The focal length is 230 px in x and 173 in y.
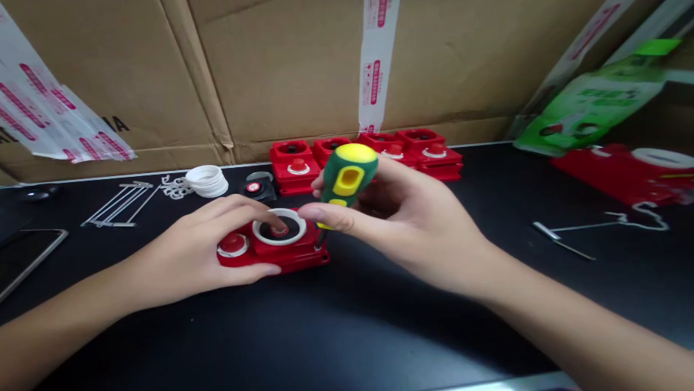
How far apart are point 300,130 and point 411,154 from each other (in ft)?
0.622

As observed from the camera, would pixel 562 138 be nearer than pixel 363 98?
No

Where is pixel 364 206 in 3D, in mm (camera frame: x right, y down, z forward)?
(12, 11, 199)

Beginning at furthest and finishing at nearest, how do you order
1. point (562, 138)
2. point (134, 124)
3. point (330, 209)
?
point (562, 138) → point (134, 124) → point (330, 209)

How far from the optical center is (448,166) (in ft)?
1.365

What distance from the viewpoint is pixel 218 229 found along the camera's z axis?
7.09 inches

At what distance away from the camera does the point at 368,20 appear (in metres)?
0.282

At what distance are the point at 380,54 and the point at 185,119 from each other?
1.039 feet

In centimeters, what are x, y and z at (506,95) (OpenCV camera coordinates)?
(27.1, -23.5, 47.4)

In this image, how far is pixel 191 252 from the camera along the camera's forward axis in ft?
0.540

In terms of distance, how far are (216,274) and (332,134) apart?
343 mm

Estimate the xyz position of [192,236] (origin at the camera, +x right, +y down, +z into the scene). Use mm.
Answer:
(-123, 46, 169)

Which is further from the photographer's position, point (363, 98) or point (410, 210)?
point (363, 98)

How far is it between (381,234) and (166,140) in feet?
1.282

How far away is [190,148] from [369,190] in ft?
1.123

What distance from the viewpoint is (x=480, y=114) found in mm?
494

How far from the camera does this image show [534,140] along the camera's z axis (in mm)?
510

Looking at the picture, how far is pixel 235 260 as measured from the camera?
217 millimetres

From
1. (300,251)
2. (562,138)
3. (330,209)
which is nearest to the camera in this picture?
(330,209)

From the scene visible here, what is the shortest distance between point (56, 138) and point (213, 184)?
0.268 meters

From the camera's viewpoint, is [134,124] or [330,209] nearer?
[330,209]

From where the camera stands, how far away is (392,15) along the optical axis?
0.948ft

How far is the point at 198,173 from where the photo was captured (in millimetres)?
305
